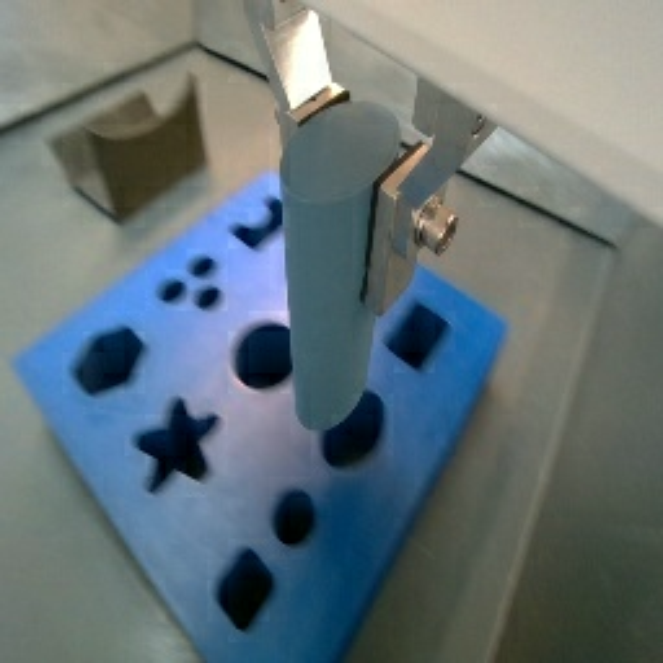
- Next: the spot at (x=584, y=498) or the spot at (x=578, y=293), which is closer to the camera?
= spot at (x=584, y=498)
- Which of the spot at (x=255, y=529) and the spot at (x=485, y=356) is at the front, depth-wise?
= spot at (x=255, y=529)
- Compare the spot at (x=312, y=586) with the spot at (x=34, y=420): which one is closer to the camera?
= spot at (x=312, y=586)
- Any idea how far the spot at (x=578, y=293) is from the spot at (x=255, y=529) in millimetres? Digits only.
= 332
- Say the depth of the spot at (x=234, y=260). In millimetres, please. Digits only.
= 304
